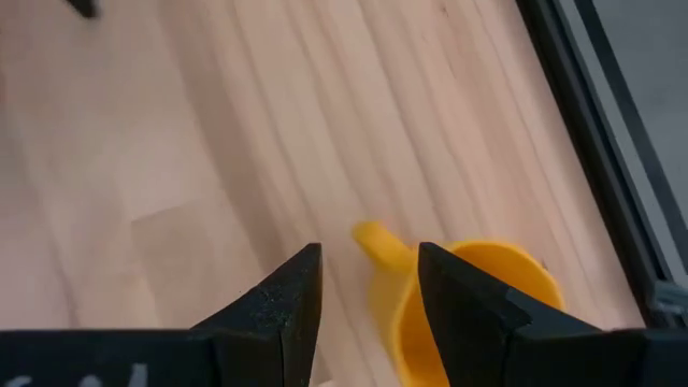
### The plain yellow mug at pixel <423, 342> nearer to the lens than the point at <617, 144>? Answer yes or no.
yes

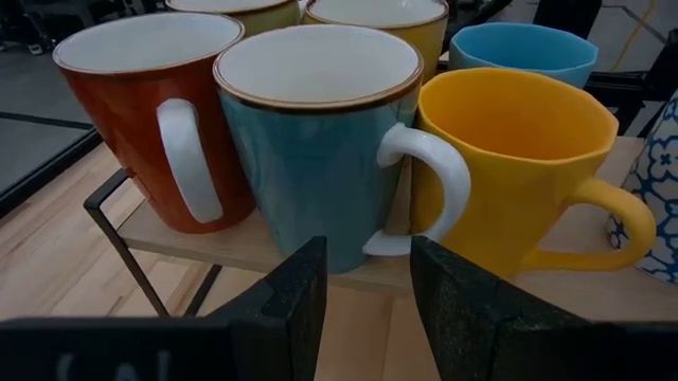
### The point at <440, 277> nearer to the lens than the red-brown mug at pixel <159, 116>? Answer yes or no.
yes

